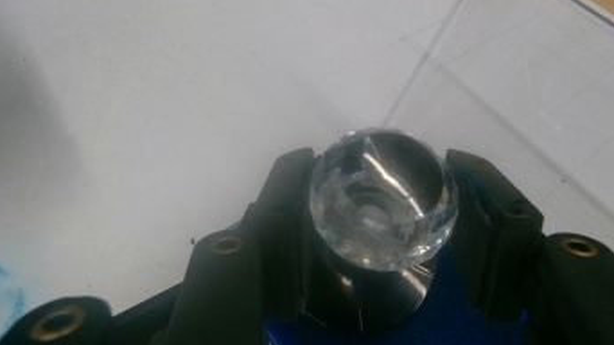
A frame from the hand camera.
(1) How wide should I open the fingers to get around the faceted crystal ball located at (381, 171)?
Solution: 0.032 meters.
